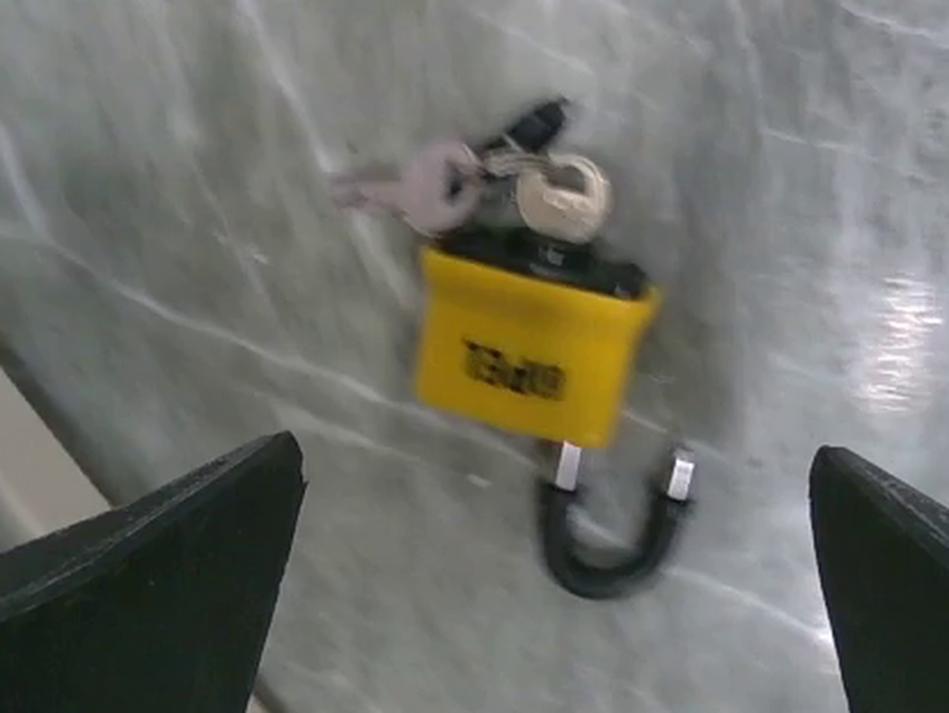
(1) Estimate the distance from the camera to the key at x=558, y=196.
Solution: about 18.6cm
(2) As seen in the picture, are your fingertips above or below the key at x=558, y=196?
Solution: below
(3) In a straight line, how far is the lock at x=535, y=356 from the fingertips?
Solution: about 3.9cm
